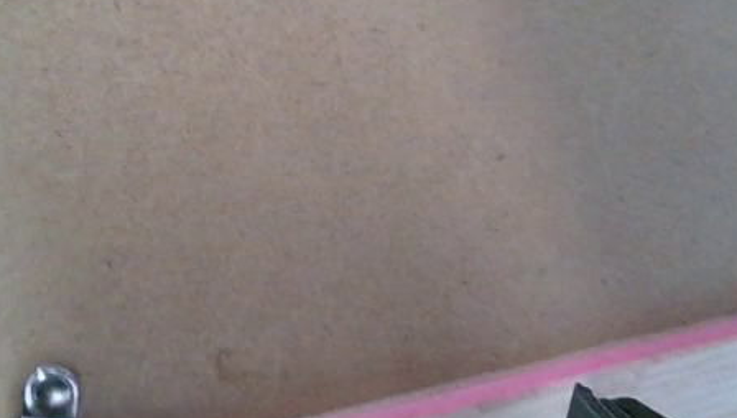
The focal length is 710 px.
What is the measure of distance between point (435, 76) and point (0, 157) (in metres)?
0.069

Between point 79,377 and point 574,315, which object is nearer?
point 79,377

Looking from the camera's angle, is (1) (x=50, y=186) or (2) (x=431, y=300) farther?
(2) (x=431, y=300)

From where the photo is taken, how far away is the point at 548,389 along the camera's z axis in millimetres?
122

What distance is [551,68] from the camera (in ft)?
0.402

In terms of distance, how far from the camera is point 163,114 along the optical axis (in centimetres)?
10.6

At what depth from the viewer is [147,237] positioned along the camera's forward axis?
0.108m

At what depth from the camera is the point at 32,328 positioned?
10.5cm

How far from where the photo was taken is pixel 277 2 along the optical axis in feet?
0.355

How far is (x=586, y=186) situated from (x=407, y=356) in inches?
1.68

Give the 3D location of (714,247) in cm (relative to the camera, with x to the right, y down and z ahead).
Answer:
(6.2, 0.7, 13.8)

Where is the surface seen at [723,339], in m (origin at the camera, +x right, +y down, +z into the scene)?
(0.060, 0.022, 0.129)

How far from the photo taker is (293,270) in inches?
4.57

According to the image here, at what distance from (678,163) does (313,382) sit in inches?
2.95

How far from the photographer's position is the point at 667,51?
128 mm

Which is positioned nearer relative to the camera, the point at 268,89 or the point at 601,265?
the point at 268,89

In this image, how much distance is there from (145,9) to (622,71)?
8.0 cm

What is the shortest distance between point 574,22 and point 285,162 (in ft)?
0.176

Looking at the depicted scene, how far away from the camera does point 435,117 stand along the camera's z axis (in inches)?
4.66

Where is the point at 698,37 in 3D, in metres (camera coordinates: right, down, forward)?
(0.056, -0.030, 0.129)
